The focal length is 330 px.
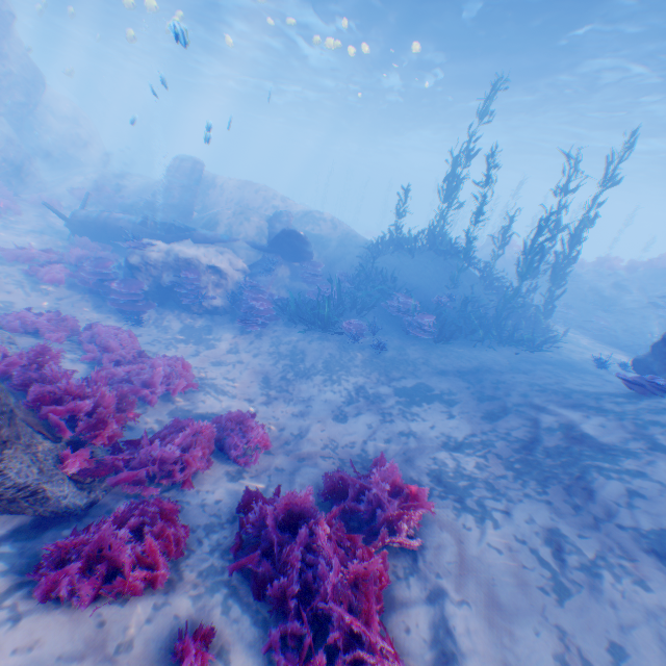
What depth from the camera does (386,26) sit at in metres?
18.5

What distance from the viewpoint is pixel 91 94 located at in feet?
152

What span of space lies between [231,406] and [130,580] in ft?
16.3

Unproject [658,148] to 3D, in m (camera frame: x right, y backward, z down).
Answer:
(26.93, -27.58, -15.30)

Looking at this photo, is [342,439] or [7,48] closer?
[342,439]

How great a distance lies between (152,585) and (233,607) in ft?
2.60

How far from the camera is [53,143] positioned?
24.5m

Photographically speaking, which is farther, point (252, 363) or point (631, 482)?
point (252, 363)

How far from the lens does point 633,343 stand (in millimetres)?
14586

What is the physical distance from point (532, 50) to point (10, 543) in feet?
85.6

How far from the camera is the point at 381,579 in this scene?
3605 mm

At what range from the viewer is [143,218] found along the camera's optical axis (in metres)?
14.0

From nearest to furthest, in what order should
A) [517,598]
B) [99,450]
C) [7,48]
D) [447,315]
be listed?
[517,598] → [99,450] → [447,315] → [7,48]

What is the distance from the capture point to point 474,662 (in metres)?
3.17

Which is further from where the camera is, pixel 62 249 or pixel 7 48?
pixel 7 48

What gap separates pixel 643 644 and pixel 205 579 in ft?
14.0

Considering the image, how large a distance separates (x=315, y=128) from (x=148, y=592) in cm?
6077

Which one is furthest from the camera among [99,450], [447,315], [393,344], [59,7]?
[59,7]

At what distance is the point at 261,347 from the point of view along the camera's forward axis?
11.2m

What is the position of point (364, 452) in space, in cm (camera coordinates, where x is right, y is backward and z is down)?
(62, -652, 233)

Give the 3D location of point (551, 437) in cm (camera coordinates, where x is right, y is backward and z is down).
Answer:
(397, -607, 191)

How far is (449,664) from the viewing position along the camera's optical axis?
3.15 metres

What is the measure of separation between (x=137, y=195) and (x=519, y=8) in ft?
73.5
